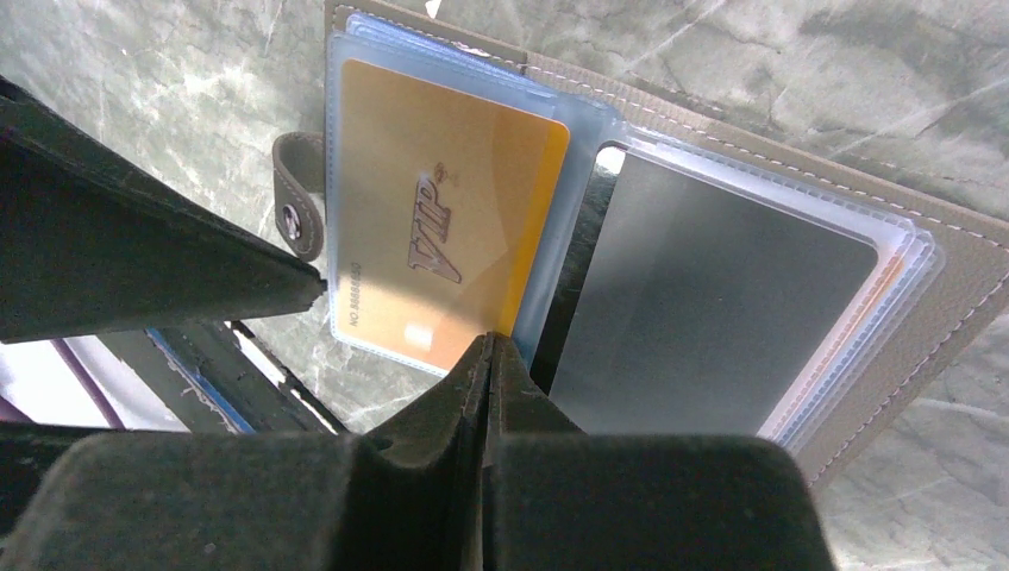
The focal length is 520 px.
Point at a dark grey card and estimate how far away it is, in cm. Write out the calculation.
Position in the image: (720, 288)
Edges: (564, 276), (804, 365)
Size in pixels = sqrt((804 - 564)^2 + (365 - 276)^2) = 256 px
True size ≈ 5.4 cm
Distance = focal length * true size / size in pixels = 520 * 5.4 / 256 = 11.0 cm
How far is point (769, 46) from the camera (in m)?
0.095
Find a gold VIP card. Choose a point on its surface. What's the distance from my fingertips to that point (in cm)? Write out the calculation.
Where the fingertips would meet: at (493, 348), depth ≈ 14.9 cm
Gold VIP card: at (450, 157), depth ≈ 12.3 cm
Ahead = object depth - fingertip depth = 12.3 - 14.9 = -2.6 cm
Right of the fingertips ≈ -0.9 cm
Down from the fingertips ≈ -4.9 cm
Distance = sqrt(ahead^2 + right^2 + down^2) = sqrt((-2.6)^2 + (-0.9)^2 + (-4.9)^2) = 5.6 cm
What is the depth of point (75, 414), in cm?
44.6
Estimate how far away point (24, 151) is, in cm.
9.4
